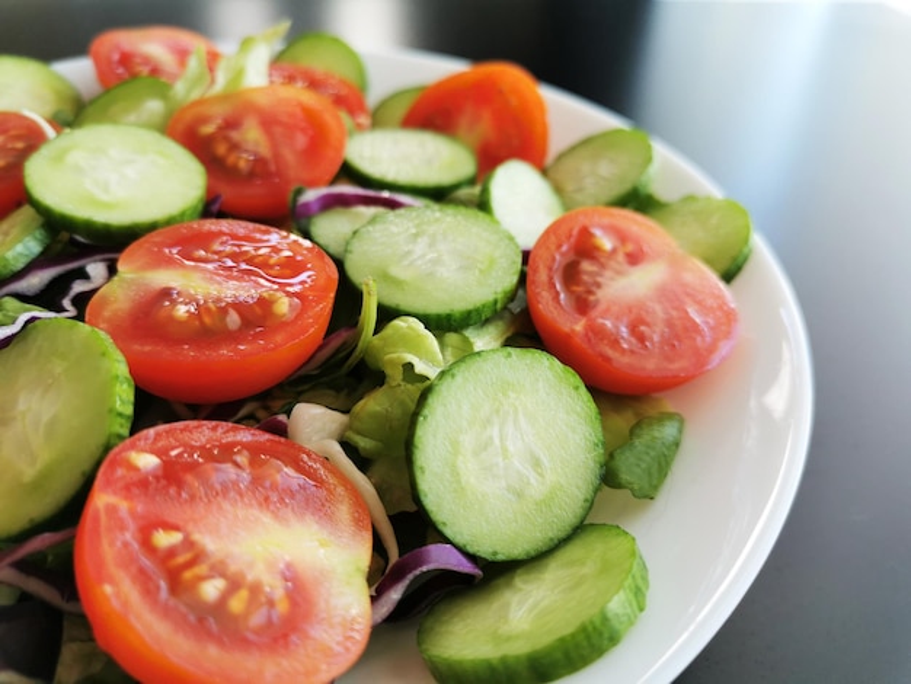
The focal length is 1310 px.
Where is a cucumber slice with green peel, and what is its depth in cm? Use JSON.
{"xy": [507, 453], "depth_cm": 20.5}
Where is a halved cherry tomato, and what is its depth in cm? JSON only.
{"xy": [217, 309], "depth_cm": 21.5}
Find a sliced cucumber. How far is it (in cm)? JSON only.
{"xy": [540, 611], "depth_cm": 19.3}
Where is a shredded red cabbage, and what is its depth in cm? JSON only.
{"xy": [345, 200], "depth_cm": 25.4}
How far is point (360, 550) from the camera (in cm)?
19.3
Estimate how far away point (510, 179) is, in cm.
26.8
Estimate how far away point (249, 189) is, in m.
0.260
